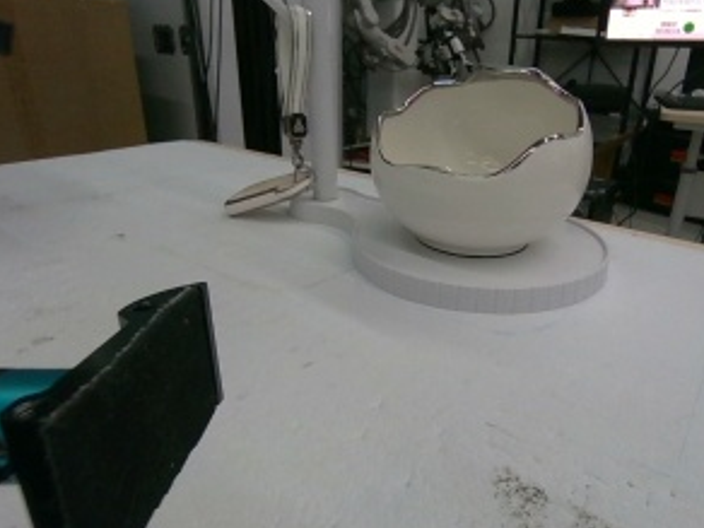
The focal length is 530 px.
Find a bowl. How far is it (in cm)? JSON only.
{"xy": [483, 145], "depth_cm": 36.4}
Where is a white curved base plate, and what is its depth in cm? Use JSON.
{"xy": [536, 280], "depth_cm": 29.1}
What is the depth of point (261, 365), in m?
0.233
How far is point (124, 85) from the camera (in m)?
1.982
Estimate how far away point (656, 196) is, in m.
2.610
